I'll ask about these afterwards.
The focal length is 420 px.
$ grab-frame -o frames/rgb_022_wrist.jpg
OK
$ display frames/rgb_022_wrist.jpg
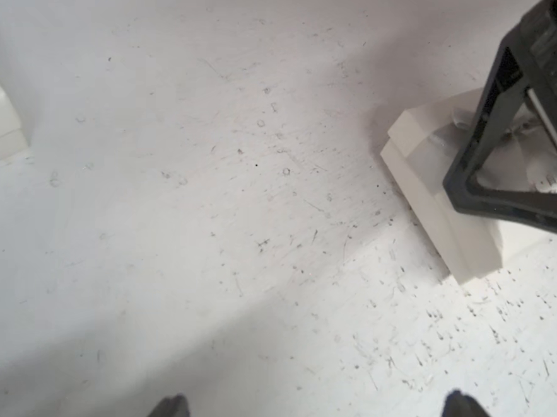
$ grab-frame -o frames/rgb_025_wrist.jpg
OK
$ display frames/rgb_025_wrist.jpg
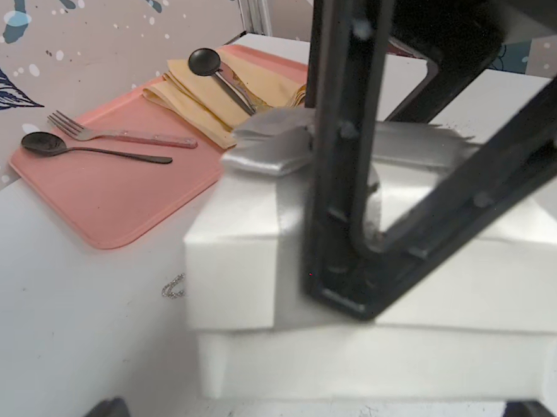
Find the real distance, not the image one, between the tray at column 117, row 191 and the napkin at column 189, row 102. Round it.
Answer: ~7 inches
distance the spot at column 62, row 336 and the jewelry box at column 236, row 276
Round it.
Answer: ~14 inches
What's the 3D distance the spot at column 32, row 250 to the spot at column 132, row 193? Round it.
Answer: ~4 inches
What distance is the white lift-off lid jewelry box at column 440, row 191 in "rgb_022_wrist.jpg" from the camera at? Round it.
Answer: ~7 inches
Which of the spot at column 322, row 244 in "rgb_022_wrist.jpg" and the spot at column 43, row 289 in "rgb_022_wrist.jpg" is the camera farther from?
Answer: the spot at column 322, row 244 in "rgb_022_wrist.jpg"
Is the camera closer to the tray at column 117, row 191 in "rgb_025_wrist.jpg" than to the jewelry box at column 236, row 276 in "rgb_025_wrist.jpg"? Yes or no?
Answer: no
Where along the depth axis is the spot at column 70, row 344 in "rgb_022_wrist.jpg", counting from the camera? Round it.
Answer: ~7 inches
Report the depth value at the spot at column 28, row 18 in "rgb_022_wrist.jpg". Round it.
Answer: ~9 inches
